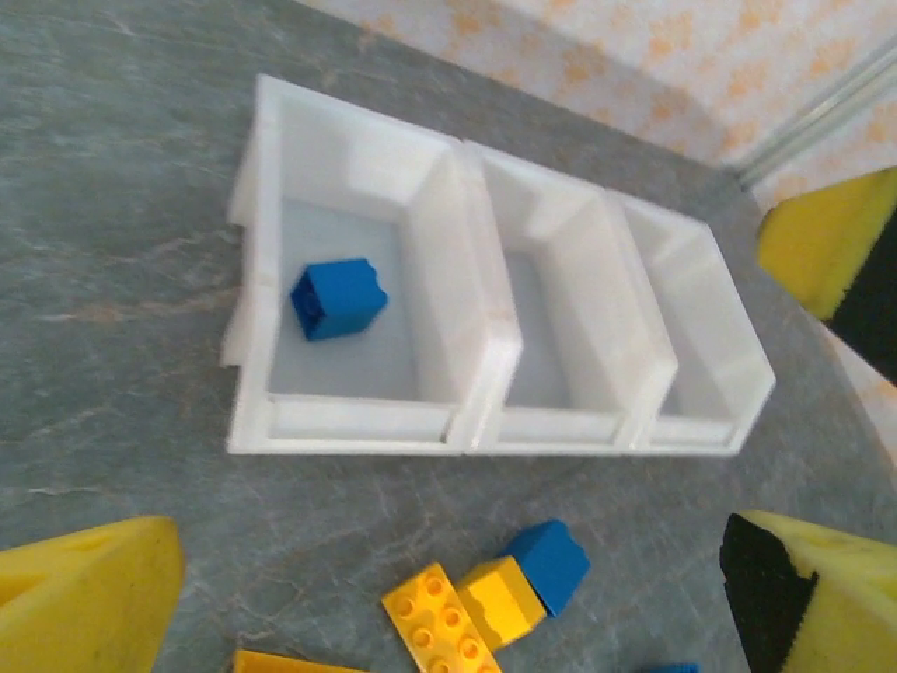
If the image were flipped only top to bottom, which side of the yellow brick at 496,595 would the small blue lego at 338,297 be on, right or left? Left.
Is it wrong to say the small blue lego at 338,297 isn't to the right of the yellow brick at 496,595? No.
